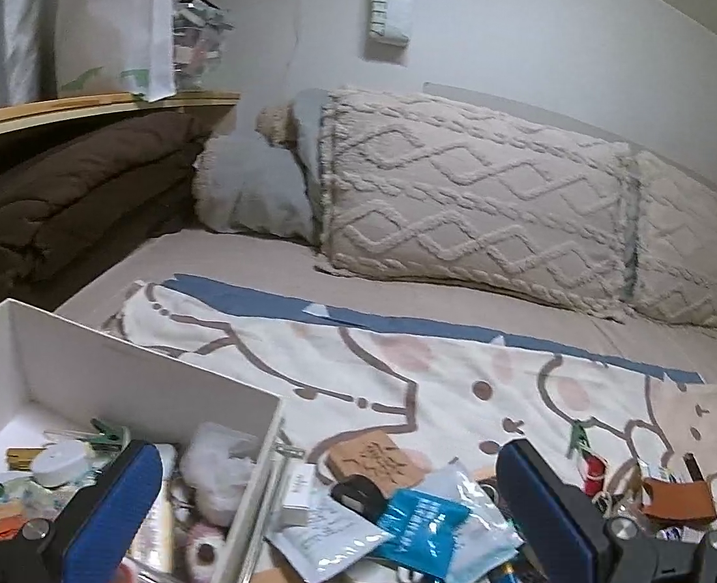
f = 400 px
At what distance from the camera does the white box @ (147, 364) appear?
248mm
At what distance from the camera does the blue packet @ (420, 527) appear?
250mm
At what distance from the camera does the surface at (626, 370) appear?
459mm
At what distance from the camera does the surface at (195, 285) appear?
555mm
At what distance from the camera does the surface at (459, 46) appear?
988mm
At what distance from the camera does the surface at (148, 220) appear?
684mm
